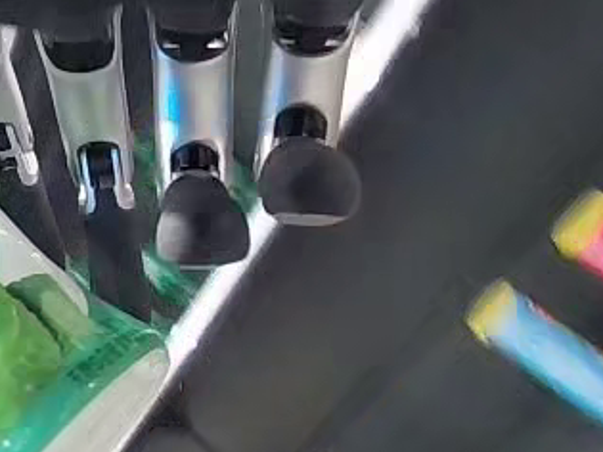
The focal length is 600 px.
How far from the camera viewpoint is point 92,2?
58mm

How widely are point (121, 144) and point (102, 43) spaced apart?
26 millimetres

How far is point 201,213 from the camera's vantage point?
139 millimetres

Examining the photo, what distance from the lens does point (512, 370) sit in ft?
3.051

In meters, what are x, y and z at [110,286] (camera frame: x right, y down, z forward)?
(-0.047, 0.015, 0.141)

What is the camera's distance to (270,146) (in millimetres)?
136

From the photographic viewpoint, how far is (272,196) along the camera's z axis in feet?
0.457

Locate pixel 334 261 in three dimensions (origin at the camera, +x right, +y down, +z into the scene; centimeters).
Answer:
(4.7, 5.6, 96.8)

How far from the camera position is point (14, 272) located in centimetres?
11.4

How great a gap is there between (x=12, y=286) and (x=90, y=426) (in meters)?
0.032

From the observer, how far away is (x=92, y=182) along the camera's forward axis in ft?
0.474

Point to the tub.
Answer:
[12,395]

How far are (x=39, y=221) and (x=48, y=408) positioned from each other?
0.052 metres

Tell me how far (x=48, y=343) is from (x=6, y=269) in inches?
0.72

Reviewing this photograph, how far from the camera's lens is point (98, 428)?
4.62 inches
